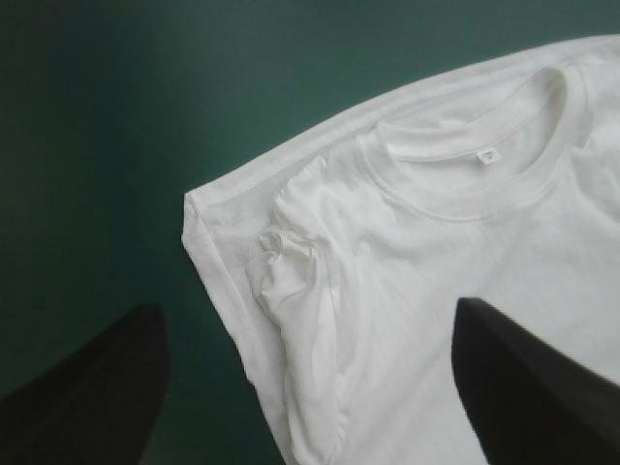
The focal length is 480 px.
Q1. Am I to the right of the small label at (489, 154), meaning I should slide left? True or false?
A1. False

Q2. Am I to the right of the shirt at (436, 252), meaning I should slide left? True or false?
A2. False

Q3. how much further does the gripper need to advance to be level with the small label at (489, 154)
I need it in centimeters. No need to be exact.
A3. ~28 cm

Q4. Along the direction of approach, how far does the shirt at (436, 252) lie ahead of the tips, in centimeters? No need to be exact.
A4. ~24 cm

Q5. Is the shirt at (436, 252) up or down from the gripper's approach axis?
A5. Down

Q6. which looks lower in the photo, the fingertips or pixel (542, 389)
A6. Pixel (542, 389)

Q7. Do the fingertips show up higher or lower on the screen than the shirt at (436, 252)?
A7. Lower

